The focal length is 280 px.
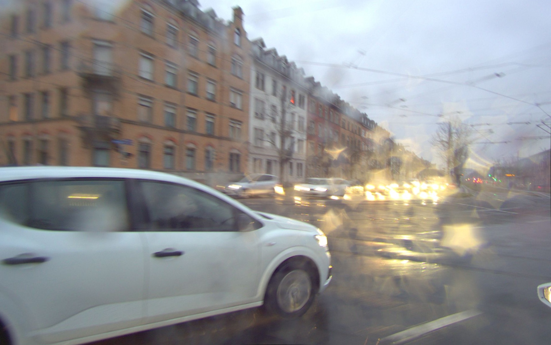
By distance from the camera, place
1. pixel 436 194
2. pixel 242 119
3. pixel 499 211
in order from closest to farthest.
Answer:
pixel 499 211 → pixel 436 194 → pixel 242 119

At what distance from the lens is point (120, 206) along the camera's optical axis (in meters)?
2.41

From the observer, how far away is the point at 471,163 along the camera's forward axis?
1037 inches

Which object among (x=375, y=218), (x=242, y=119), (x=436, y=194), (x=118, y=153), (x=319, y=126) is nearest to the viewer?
(x=375, y=218)

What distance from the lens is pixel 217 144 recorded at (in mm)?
29711

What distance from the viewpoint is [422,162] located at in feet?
92.8

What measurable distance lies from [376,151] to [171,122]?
120 feet

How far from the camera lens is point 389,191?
29.3 metres

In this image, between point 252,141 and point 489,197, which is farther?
point 252,141

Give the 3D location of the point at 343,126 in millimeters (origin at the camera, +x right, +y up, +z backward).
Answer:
(14471, 10202, -62332)

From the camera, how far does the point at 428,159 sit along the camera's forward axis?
1112 inches

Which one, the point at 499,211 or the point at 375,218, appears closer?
the point at 375,218

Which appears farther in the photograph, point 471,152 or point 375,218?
point 471,152

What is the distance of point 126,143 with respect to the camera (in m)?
21.6

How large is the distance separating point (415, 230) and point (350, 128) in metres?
61.9

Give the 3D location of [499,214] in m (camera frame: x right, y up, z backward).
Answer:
(9.12, -1.58, -11.63)

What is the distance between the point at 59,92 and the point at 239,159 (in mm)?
17044

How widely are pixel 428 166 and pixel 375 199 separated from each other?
6.01m

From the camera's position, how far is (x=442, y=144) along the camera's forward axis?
2747 cm

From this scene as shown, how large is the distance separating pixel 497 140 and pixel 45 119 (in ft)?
145

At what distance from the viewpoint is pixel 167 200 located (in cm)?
249

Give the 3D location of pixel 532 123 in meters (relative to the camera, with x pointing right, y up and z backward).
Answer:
(25.48, 4.91, -28.29)

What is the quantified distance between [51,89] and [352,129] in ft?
190
